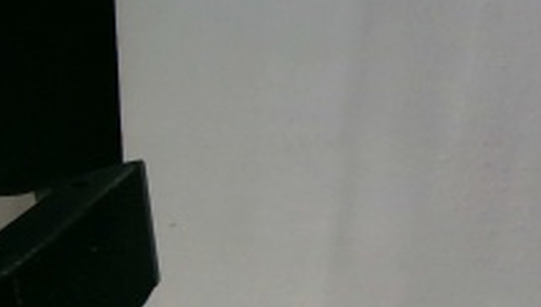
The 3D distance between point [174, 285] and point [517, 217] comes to 14.1 centimetres.
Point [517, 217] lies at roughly 19.8 centimetres from the camera.
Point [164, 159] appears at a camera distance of 22.2 centimetres.
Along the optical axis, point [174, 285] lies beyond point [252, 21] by 3.2 centimetres.
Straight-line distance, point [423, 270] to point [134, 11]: 14.8 centimetres.
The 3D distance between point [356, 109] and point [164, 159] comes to 7.7 centimetres.
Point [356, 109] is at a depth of 20.1 centimetres.
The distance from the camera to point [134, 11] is 21.0 centimetres.
